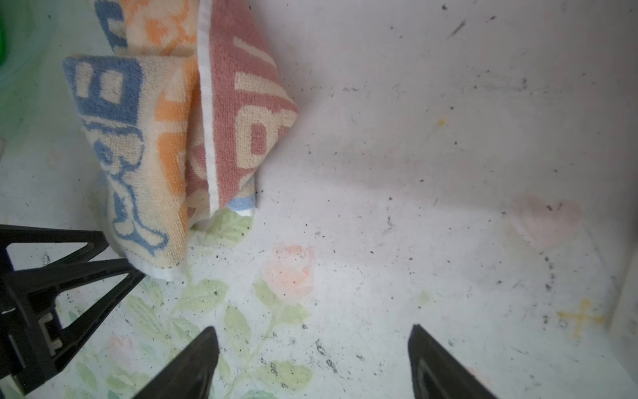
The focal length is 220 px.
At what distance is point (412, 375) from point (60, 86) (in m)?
0.338

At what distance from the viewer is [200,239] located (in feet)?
0.652

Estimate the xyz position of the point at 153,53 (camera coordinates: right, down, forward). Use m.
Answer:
(-0.090, -0.083, 0.126)

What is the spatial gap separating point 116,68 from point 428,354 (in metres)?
0.183

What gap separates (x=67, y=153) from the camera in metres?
0.216

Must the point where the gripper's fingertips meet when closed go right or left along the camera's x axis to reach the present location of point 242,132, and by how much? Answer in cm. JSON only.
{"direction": "left", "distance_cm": 3.9}

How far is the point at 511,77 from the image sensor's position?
0.435 feet

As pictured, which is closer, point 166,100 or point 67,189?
point 166,100

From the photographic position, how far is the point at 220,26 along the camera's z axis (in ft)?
0.379

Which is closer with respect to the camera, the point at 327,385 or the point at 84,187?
the point at 327,385

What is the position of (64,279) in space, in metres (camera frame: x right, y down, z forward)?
(-0.154, 0.039, 0.138)

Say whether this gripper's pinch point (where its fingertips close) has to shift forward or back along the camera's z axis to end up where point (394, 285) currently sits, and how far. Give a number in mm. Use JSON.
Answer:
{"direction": "forward", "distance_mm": 74}

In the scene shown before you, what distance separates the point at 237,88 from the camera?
0.118 meters

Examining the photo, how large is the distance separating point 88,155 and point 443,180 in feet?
1.007

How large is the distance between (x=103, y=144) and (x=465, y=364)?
273mm

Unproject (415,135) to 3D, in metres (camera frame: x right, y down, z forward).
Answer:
(0.068, -0.047, 0.149)

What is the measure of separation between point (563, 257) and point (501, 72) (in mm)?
115

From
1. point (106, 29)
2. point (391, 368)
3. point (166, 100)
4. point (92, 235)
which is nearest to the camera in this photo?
point (166, 100)

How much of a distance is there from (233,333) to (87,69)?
0.665 feet

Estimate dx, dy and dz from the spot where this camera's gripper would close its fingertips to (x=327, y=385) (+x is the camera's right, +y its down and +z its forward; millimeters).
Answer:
(13, 93, 102)

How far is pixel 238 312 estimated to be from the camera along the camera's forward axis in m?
0.203

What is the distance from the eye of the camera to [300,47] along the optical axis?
0.155 m

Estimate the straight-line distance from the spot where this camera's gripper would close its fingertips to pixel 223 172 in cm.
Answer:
9.7

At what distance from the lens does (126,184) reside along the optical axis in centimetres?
12.9

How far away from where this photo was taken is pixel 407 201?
0.157m

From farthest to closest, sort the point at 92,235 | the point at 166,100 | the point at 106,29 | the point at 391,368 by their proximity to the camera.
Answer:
the point at 92,235 > the point at 391,368 > the point at 106,29 > the point at 166,100

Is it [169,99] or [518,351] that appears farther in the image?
[518,351]
